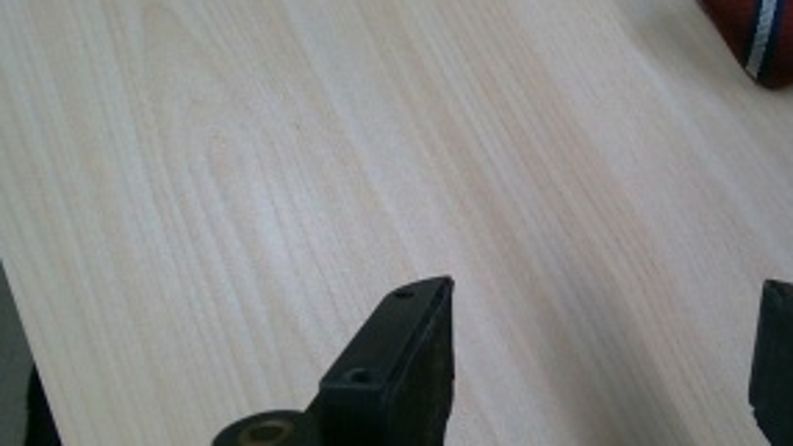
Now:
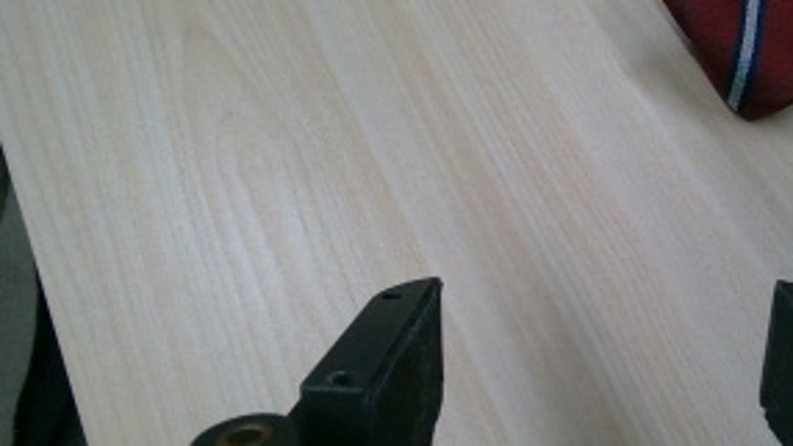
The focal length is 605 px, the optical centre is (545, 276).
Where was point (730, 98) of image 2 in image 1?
[749, 64]
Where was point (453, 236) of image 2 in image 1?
[440, 232]
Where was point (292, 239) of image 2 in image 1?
[268, 239]
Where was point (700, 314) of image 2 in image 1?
[714, 314]
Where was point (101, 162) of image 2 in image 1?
[64, 159]
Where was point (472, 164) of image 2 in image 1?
[459, 150]
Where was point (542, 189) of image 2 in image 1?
[536, 176]
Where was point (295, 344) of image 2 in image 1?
[275, 355]
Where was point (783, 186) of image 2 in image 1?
out of view
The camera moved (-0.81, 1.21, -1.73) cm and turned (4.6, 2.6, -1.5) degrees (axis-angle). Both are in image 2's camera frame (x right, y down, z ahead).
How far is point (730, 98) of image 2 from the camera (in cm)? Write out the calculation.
Same point in image 1: (749, 64)
Lens distortion: small
Without the rotation = (749, 64) rotated by (-4.6, -2.6, 1.5) degrees = (719, 125)
Disparity in y = 125 − 98 = 27 px
Pixels from centre = 125 − 276 = -151 px
Depth = (focal length × move down − pixels from centre × move ahead) ÷ disparity = (605 × 1.21 − (-151) × (-1.73)) ÷ 27 = (732.05 − 261.23) ÷ 27 = 470.82 ÷ 27 = 17.4 cm
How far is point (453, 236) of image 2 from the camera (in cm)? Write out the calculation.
Same point in image 1: (440, 232)
Lens distortion: small
Without the rotation = (440, 232) rotated by (-4.6, -2.6, 1.5) degrees = (412, 277)
Disparity in x = 412 − 453 = -41 px
Pixels from centre = 412 − 545 = -133 px
Depth = (focal length × move right − pixels from centre × move ahead) ÷ disparity = (605 × (-0.81) − (-133) × (-1.73)) ÷ (-41) = (-490.05 − 230.09) ÷ (-41) = -720.14 ÷ (-41) = 17.6 cm
